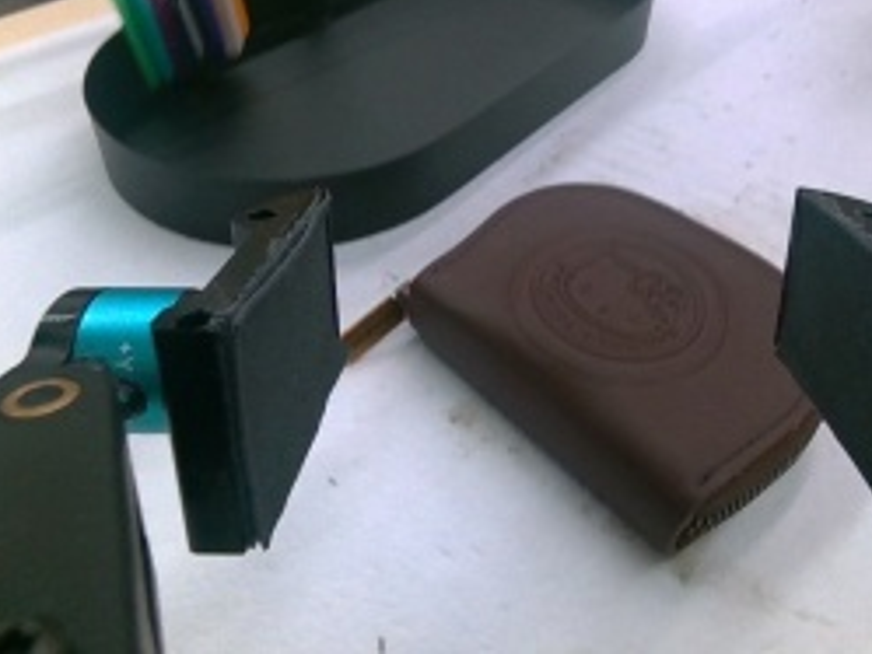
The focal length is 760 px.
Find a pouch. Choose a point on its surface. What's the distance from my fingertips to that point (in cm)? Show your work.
Where the fingertips would meet: pixel (561, 247), depth ≈ 11.2 cm
Pouch: pixel (611, 323), depth ≈ 20.3 cm
Ahead = object depth - fingertip depth = 20.3 - 11.2 = 9.1 cm
Right of the fingertips ≈ 2.1 cm
Down from the fingertips ≈ 2.2 cm
Straight-line distance = sqrt(ahead^2 + right^2 + down^2) = sqrt(9.1^2 + 2.1^2 + 2.2^2) = 9.6 cm
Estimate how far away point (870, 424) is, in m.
0.09
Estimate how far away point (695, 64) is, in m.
0.38
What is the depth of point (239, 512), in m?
0.08
